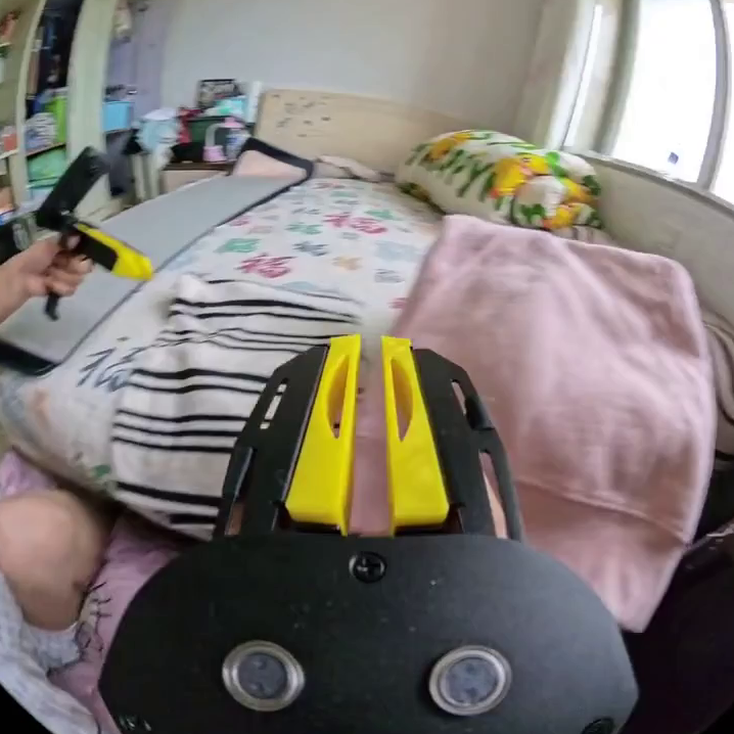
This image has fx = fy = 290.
(1) Which of point (446,405) and point (301,221) is at the front, depth-wise?
Solution: point (446,405)
(2) Need to know the nearer one: point (338,116) or point (602,351).
Solution: point (602,351)
(3) Point (387,562) closer than 1 in to the lens? (yes/no)
Solution: No
(4) At what distance from the camera does point (164,290) appear? Answer in inches. Number only.
Solution: 16.8
(5) Estimate the real-world distance between point (387,562) and point (338,116). Answer in inches. Number only.
Solution: 94.8
(6) How far is point (241,283) from me, looking through this camera? Answer in inches. Number only.
Solution: 19.4
